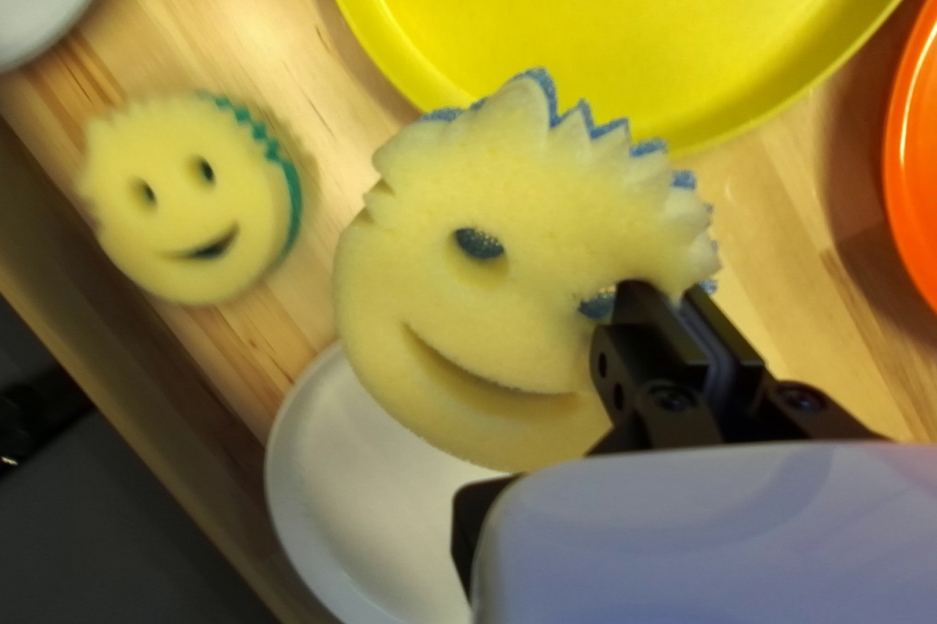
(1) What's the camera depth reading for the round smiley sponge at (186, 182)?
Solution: 0.292 m
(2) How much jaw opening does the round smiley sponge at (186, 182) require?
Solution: 0.103 m
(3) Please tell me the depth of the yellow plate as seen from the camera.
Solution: 0.269 m
